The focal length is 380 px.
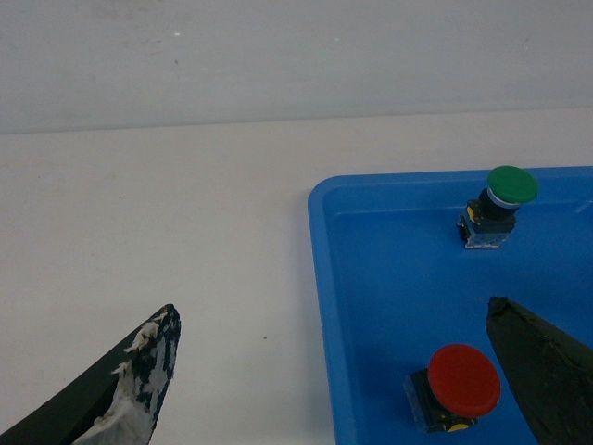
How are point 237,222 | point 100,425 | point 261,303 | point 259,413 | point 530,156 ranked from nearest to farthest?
point 100,425 → point 259,413 → point 261,303 → point 237,222 → point 530,156

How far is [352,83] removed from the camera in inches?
18.03

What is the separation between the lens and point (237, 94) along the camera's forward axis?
1.474ft

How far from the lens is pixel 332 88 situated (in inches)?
18.04

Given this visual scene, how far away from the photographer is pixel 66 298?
30.5 cm

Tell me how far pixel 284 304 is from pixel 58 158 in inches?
11.87

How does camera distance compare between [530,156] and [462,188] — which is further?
[530,156]

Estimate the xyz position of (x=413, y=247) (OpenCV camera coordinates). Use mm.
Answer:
(97, 13, 339)

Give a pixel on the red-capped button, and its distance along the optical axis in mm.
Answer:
[462,382], 199 mm

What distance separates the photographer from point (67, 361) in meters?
0.275

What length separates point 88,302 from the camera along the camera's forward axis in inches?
11.96

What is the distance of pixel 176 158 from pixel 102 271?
146mm

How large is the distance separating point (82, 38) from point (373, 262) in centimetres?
38.2

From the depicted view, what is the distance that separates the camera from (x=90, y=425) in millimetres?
64

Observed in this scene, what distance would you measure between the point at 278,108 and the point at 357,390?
34.0 centimetres

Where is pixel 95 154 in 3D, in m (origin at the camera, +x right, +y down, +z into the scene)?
(-0.228, -0.087, 0.409)

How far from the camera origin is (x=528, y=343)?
8.5 cm

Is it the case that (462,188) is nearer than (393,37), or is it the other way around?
(462,188)
